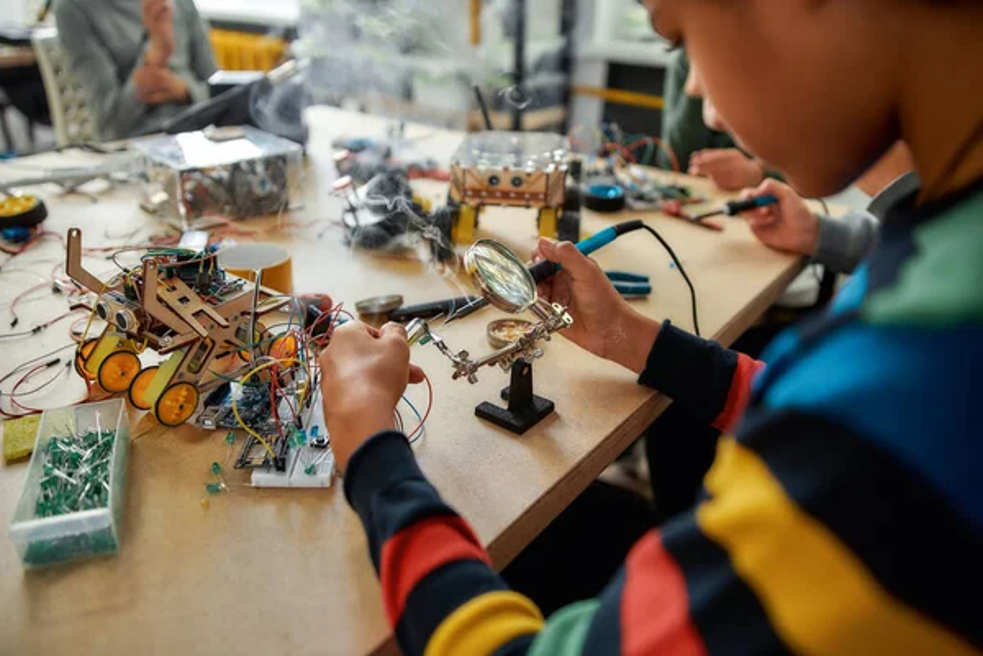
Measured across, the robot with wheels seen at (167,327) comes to 14.7 cm.
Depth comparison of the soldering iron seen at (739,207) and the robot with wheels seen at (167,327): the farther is the soldering iron.
